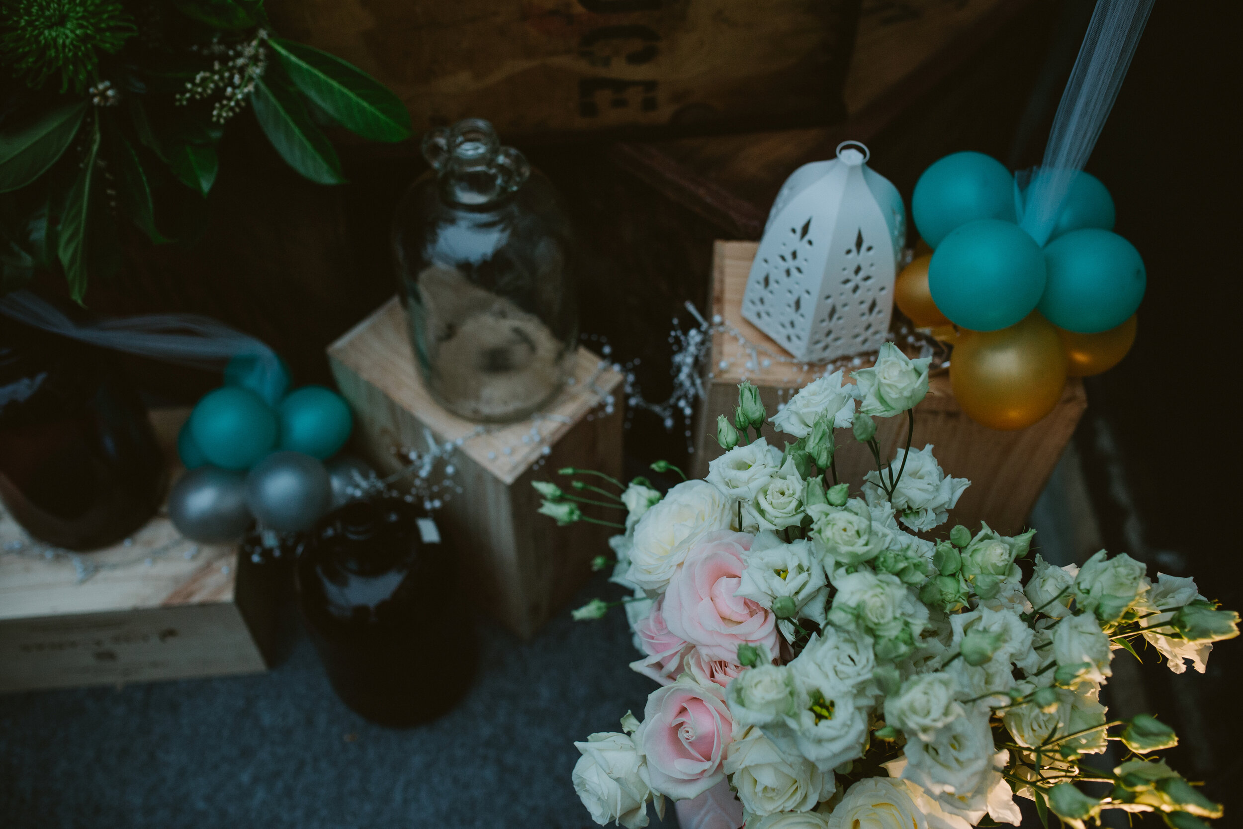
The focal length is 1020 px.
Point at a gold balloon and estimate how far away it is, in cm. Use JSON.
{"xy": [1008, 373], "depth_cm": 74.6}
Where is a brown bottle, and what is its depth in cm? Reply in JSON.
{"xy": [386, 613], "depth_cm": 95.4}
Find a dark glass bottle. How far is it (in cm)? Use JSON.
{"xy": [485, 277], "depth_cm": 96.2}
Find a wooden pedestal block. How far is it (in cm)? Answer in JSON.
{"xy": [936, 416], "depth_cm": 85.1}
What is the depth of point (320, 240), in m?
1.105
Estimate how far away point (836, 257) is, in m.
0.795
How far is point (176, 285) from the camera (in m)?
1.155
